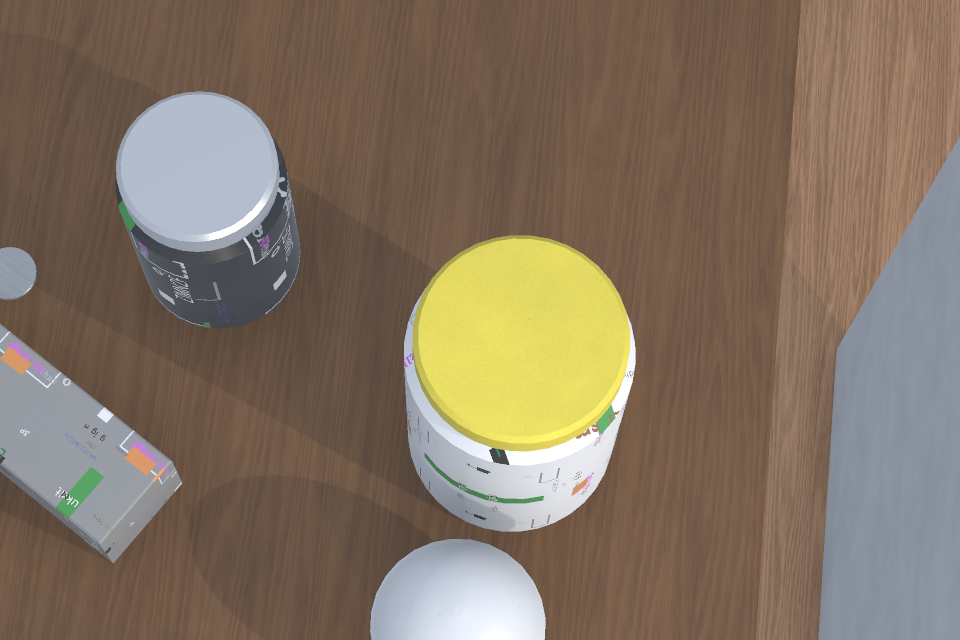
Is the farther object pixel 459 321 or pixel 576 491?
pixel 576 491

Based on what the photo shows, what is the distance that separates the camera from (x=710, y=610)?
2.958 ft

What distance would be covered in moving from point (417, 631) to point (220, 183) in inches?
7.09

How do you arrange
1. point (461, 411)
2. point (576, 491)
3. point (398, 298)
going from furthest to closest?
point (398, 298) > point (576, 491) > point (461, 411)

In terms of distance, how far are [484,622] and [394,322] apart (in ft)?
0.51

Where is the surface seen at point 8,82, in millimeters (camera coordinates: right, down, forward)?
(-200, -101, 964)

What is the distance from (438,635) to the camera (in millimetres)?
832

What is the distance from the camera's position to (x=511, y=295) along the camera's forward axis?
2.612ft

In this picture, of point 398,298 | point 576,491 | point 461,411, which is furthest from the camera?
point 398,298

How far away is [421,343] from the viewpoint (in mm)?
790

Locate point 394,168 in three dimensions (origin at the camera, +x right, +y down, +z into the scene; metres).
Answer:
(-0.036, -0.064, 0.956)

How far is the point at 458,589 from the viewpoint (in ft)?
2.74

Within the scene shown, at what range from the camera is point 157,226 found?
0.83 m

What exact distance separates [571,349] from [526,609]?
0.370 feet

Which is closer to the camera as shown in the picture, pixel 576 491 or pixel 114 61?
pixel 576 491

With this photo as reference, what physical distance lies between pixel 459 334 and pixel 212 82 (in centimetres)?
23.0

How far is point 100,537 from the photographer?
868mm

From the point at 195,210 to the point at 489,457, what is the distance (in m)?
0.14

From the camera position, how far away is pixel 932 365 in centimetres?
147.5

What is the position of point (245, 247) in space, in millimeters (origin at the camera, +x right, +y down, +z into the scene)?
(-88, -27, 851)

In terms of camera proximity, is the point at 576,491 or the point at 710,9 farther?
the point at 710,9

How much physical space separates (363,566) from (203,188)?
0.17 meters

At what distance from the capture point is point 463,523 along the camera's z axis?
91.1 centimetres
